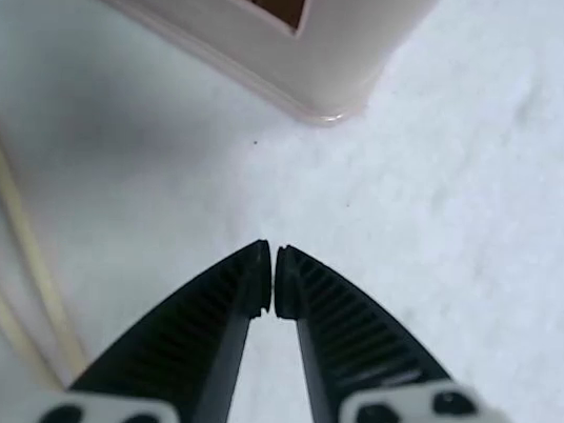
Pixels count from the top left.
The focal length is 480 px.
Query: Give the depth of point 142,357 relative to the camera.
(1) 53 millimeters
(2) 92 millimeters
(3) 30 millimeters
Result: (2) 92 millimeters
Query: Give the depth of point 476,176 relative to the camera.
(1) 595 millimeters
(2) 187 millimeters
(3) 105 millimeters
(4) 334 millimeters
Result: (2) 187 millimeters
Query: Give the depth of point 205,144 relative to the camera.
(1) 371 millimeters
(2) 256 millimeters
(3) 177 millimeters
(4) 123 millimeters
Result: (3) 177 millimeters
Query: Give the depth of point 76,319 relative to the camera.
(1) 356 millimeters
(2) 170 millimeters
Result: (2) 170 millimeters
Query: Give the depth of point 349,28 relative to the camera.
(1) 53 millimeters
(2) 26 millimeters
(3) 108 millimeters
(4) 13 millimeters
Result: (3) 108 millimeters
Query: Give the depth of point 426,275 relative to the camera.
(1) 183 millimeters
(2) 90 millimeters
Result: (1) 183 millimeters
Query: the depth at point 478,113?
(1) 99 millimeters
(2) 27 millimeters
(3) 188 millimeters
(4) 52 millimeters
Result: (3) 188 millimeters
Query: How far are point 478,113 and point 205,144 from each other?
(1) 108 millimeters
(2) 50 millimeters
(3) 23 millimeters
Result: (1) 108 millimeters
